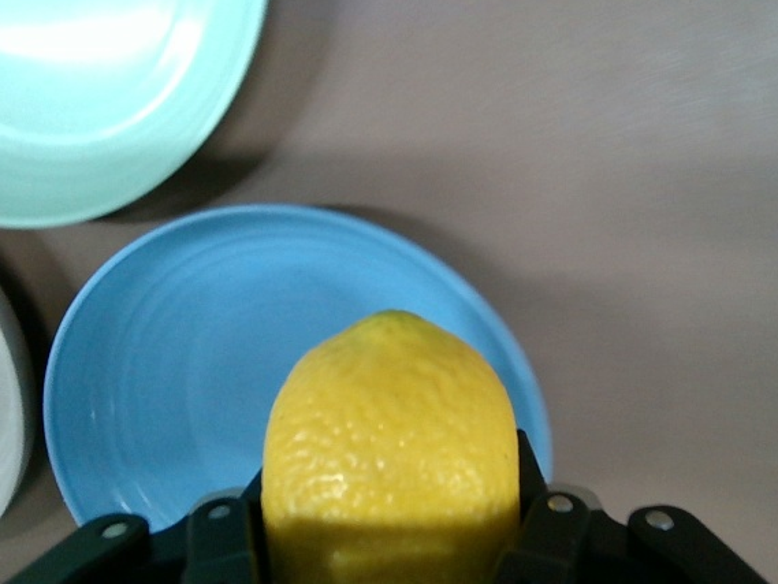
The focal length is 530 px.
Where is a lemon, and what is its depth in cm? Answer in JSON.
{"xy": [390, 473], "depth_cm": 10.4}
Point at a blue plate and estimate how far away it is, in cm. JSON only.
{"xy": [181, 341], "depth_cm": 21.0}
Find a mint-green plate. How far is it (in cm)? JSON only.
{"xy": [131, 23], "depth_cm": 19.0}
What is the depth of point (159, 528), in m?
0.23
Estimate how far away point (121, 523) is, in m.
0.10
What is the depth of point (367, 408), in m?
0.11
